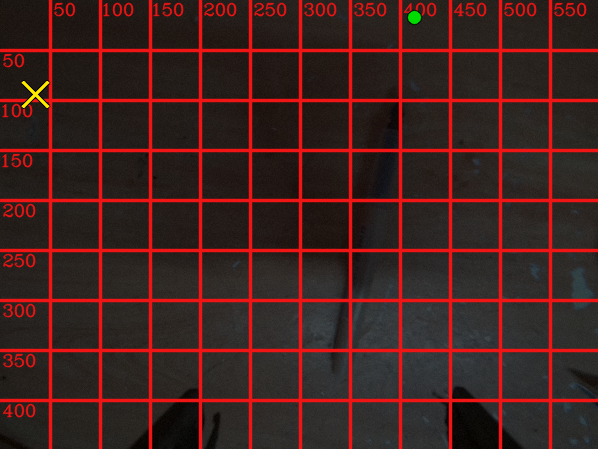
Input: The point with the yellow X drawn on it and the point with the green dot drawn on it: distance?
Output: ~168 millimetres
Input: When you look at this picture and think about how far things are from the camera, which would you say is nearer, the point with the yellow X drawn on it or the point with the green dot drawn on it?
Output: the point with the green dot drawn on it
